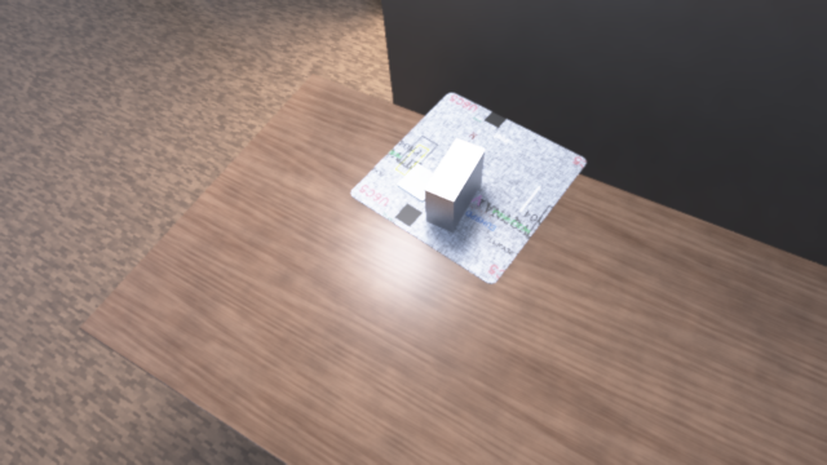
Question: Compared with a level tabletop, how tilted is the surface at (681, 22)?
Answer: 90 degrees

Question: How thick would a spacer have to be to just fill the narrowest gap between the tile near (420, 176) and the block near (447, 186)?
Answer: 1.4 centimetres

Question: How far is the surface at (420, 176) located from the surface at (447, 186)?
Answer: 15.0 centimetres

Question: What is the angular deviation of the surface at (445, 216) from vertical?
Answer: 0 degrees

